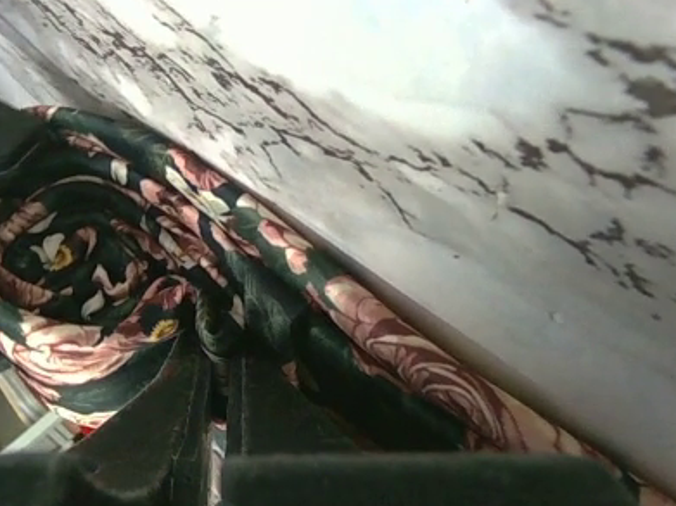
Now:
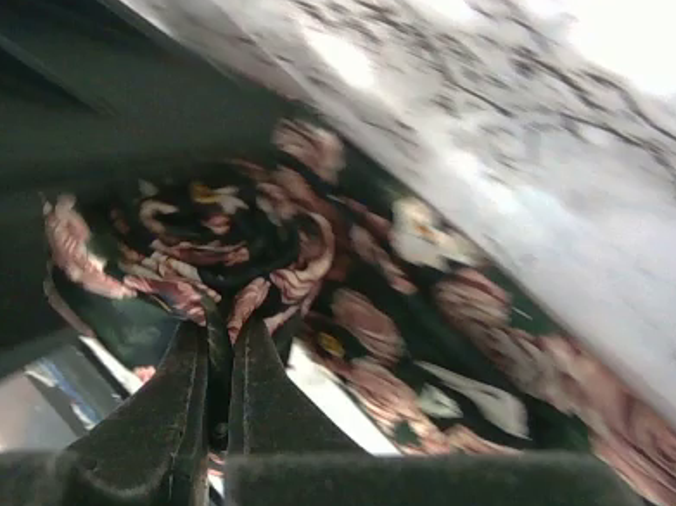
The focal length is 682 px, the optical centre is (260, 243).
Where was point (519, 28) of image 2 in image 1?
[194, 37]
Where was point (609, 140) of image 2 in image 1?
[316, 153]
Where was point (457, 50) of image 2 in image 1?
[175, 69]
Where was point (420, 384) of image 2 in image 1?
hidden
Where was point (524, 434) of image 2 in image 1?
hidden
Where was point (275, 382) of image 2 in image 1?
on the gripper
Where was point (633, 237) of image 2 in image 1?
[393, 263]
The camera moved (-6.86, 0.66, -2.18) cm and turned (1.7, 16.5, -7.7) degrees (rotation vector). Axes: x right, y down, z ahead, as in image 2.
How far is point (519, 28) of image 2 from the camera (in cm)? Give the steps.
Same point in image 1: (194, 37)
Lens distortion: small
Corrected for the turn = (194, 37) rotated by (-1.7, -16.5, 7.7) degrees = (16, 25)
Disparity in x = 16 - 519 = -503 px
Pixels from centre = 16 - 260 = -244 px
Depth = (focal length · move right - pixels from centre · move ahead) / disparity = (682 · (-6.86) - (-244) · (-2.18)) / (-503) = (-4678.52 - 531.92) / (-503) = -5210.44 / (-503) = 10.4 cm
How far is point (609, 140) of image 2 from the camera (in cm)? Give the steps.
Same point in image 1: (316, 153)
Lens distortion: small
Corrected for the turn = (316, 153) rotated by (-1.7, -16.5, 7.7) degrees = (129, 167)
Disparity in x = 129 - 609 = -480 px
Pixels from centre = 129 - 260 = -131 px
Depth = (focal length · move right - pixels from centre · move ahead) / disparity = (682 · (-6.86) - (-131) · (-2.18)) / (-480) = (-4678.52 - 285.58) / (-480) = -4964.1 / (-480) = 10.3 cm
